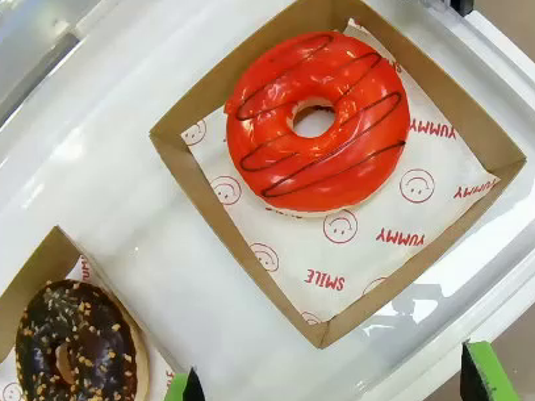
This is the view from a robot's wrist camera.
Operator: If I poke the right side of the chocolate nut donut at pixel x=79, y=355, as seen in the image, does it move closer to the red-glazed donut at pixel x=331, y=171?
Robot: no
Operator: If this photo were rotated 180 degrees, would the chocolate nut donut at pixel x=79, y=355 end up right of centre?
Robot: yes
